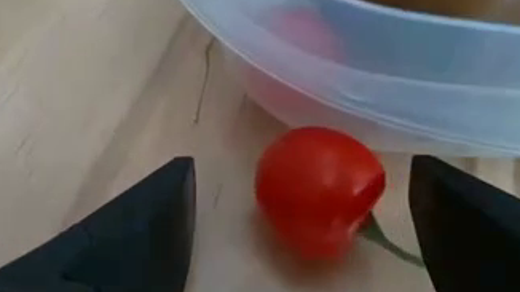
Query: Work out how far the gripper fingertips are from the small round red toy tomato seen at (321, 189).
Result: ~0.4 in.
